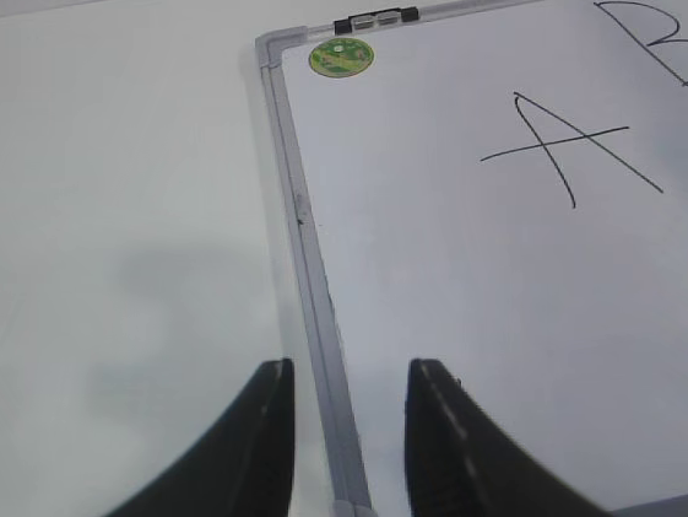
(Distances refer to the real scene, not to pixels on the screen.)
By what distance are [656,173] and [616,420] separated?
19.7 centimetres

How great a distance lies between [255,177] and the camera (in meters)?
0.460

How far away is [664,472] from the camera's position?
1.043ft

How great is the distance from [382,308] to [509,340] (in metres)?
0.079

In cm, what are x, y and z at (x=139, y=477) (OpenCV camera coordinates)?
(-11.1, 11.8, 33.2)

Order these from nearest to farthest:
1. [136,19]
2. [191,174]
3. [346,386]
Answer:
[346,386]
[191,174]
[136,19]

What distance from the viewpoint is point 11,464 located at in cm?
34.0

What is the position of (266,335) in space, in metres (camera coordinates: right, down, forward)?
(-0.048, 0.048, 0.378)

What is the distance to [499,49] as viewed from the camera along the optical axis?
1.752 feet

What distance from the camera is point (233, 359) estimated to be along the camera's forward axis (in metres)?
0.371

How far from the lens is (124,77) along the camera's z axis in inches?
21.30

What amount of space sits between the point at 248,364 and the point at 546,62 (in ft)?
1.189

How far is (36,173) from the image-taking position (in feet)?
1.559

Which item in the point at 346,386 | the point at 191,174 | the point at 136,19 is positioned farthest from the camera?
the point at 136,19

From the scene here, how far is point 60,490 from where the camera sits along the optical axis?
1.084 feet

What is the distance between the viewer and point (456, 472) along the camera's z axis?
0.080 meters

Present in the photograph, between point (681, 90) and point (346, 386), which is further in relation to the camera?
point (681, 90)

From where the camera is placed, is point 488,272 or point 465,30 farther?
point 465,30

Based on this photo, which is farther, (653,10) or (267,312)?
(653,10)

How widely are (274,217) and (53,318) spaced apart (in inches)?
6.28

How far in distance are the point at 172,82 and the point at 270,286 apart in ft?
0.797

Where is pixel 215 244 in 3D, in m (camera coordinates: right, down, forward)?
(-0.091, -0.010, 0.424)

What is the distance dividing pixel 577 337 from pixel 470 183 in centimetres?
13.6
